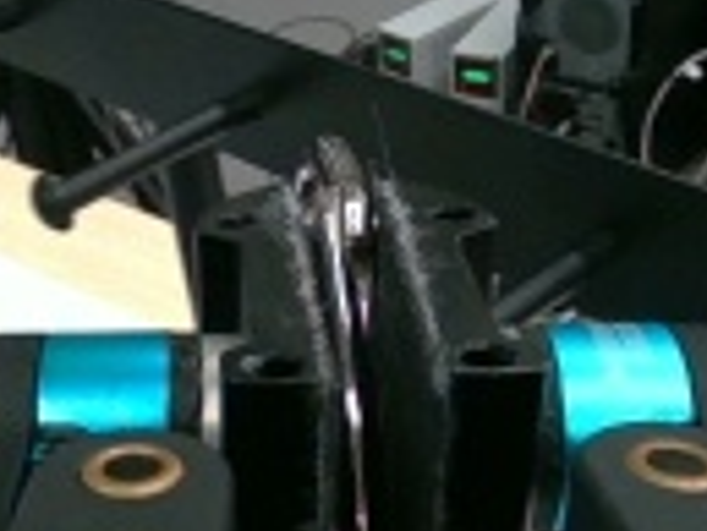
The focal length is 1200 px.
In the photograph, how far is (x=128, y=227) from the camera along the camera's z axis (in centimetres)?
52.5

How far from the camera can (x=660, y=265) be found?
0.154 meters

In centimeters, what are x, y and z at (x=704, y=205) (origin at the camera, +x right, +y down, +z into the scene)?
(4.1, -0.7, 14.8)

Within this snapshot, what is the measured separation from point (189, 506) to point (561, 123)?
1.586m

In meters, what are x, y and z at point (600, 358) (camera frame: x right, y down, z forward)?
(0.018, 0.007, 0.090)

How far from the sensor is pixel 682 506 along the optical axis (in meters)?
0.070

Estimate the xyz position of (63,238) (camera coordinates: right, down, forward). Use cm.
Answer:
(-12.9, -1.2, 51.9)

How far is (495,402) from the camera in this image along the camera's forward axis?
0.083m

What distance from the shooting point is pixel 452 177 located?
0.562 feet

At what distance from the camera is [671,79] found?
1.561 metres

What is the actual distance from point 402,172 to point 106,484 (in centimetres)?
11.2

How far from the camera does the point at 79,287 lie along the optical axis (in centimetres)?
48.2

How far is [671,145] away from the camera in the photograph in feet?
5.430

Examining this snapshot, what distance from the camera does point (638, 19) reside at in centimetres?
148.3
